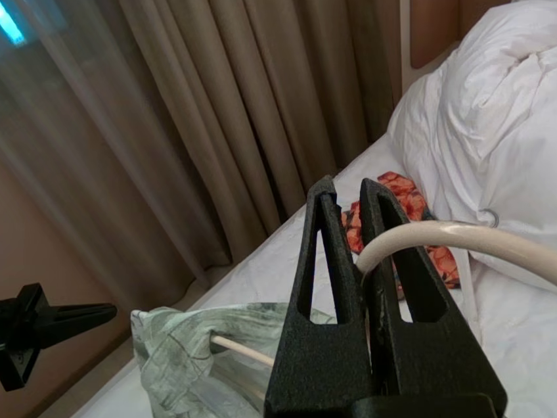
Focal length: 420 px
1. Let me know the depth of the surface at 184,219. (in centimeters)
about 198.4 cm
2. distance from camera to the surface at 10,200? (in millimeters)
about 1483 mm
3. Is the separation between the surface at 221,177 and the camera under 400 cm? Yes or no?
yes
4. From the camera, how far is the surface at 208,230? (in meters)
about 2.042 m
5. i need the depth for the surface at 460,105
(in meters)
about 0.966 m
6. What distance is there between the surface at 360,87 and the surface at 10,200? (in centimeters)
about 157.6 cm
